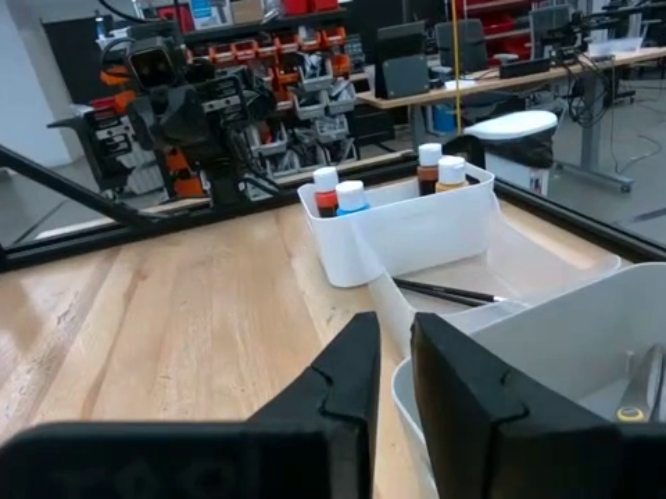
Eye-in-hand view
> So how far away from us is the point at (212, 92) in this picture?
about 53.1 centimeters
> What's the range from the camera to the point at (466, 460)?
about 6.8 centimeters
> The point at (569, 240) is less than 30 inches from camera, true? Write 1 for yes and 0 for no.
1
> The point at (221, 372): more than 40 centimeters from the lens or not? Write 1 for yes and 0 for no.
0
